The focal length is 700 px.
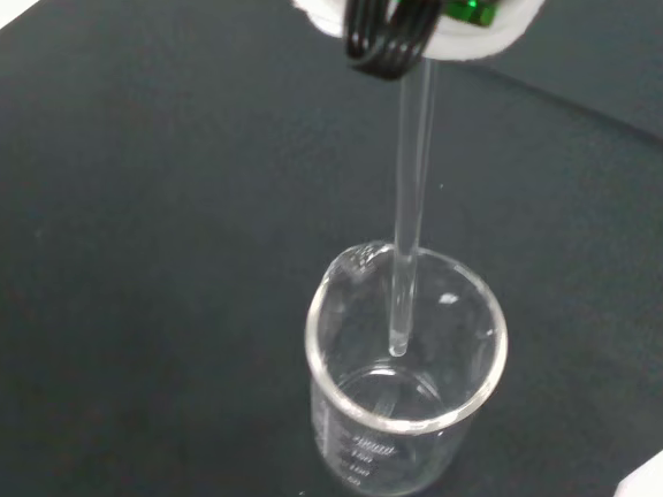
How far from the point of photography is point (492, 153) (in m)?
0.41

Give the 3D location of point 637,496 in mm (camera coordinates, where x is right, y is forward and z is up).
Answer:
(117, 270, -95)

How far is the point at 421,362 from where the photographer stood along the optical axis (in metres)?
0.31

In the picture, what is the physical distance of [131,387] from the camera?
32.8cm

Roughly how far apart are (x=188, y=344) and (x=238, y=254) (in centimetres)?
5.5

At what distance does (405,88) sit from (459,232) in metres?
0.11

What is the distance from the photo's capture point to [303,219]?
38.3cm

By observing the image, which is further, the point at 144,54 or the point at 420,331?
the point at 144,54

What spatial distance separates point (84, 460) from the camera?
0.31 meters

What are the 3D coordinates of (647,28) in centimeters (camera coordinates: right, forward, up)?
(21.4, 47.5, 15.0)

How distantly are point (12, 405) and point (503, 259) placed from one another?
24.8 cm

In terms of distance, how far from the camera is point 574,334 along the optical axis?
13.70 inches

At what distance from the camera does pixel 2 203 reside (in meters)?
0.38

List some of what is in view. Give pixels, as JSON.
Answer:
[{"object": "beaker", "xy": [408, 422]}, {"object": "glass rod", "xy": [410, 215]}]

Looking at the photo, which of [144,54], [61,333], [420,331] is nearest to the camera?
[420,331]

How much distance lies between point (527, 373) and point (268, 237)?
148 millimetres

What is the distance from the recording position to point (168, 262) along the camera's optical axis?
0.36 meters

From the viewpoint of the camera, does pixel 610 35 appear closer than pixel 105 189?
No
